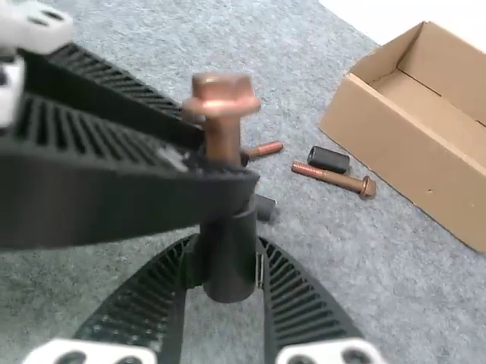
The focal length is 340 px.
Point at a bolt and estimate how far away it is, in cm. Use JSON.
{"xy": [365, 187], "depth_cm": 30.0}
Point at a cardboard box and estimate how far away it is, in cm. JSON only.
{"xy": [407, 127], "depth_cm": 28.0}
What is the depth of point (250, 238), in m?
0.113
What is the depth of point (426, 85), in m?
0.427
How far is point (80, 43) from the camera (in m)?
0.340
